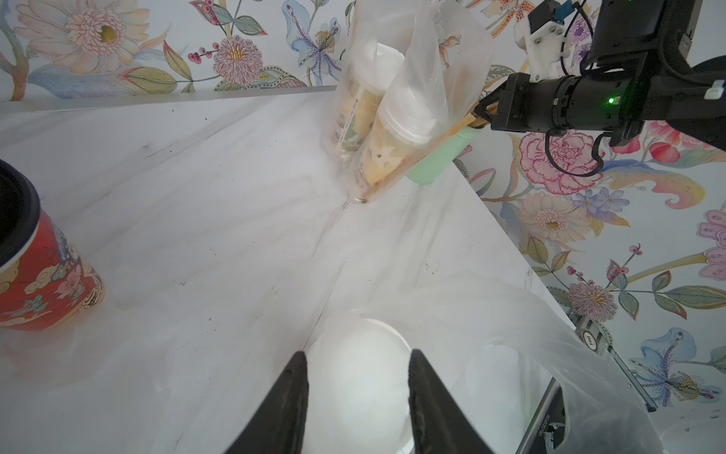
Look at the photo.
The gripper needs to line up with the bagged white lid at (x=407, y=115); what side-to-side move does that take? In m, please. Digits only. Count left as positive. -0.058
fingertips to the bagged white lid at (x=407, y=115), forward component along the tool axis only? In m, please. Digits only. 0.271
